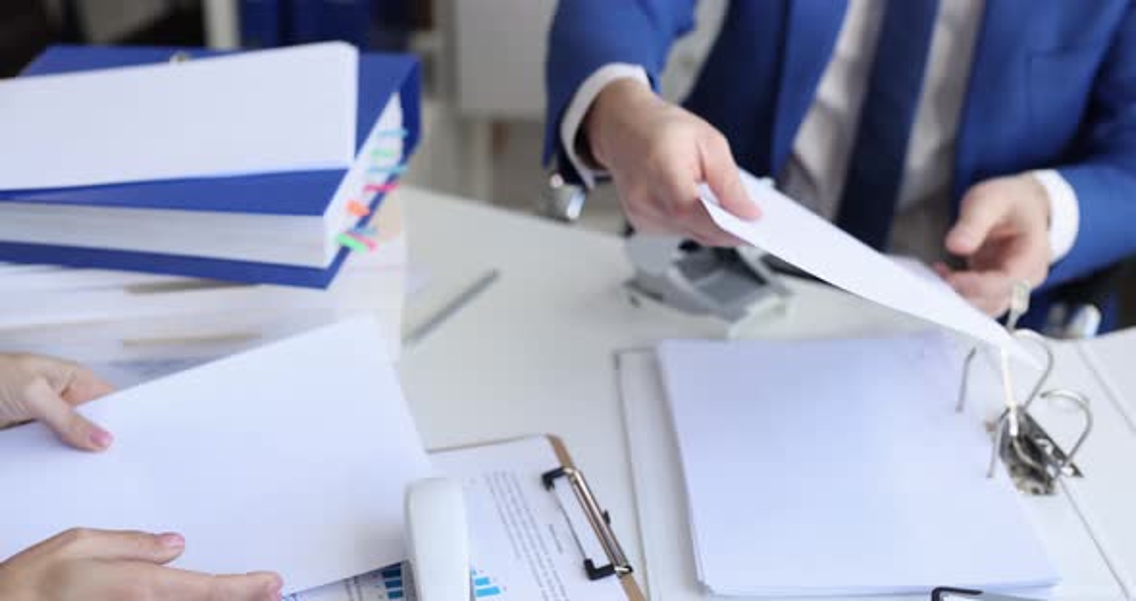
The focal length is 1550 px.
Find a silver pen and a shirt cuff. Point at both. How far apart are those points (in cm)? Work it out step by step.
Silver pen: at (451, 309), depth ≈ 118.2 cm
Shirt cuff: at (584, 106), depth ≈ 116.0 cm
Offset in the image plane ≈ 18.2 cm
Depth offset = 118.2 - 116.0 = 2.2 cm
Total distance = sqrt(offset in the image plane^2 + depth offset^2) = sqrt(18.2^2 + 2.2^2) = 18.3 cm
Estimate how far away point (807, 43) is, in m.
1.286
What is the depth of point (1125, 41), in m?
1.253
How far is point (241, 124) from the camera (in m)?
1.048
